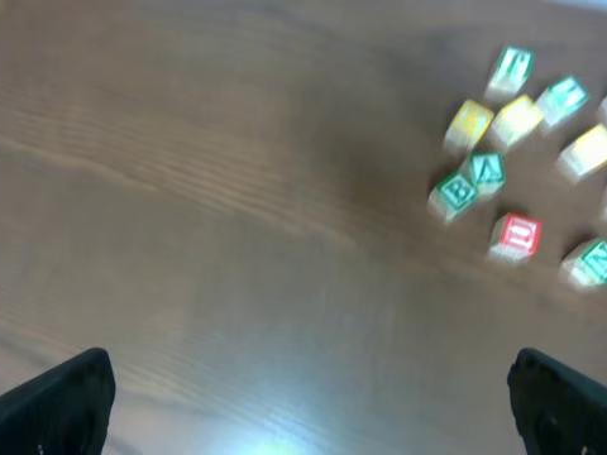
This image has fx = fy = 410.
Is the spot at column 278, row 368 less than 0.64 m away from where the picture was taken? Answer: Yes.
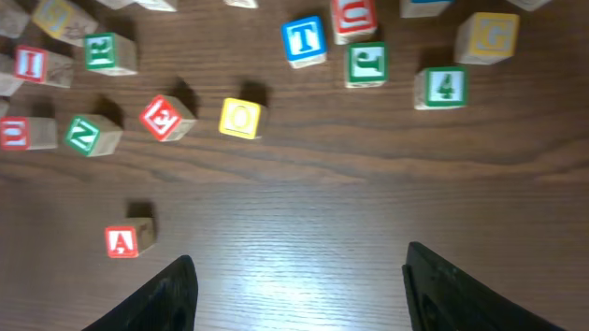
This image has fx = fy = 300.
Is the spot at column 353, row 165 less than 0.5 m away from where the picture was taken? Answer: Yes.
